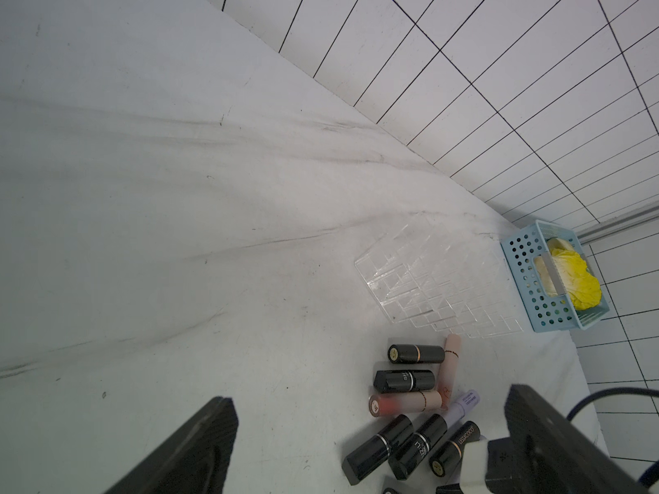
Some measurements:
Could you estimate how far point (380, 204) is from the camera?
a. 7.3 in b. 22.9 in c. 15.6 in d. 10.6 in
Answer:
c. 15.6 in
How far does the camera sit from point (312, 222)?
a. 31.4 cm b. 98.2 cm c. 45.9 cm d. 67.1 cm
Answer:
a. 31.4 cm
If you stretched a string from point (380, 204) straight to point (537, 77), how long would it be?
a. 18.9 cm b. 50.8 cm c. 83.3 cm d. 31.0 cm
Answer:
d. 31.0 cm
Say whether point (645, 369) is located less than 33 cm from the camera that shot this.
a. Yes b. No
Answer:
b. No
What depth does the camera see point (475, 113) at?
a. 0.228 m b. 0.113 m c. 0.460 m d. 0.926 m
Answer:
c. 0.460 m
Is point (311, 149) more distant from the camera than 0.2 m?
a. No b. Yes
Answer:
b. Yes
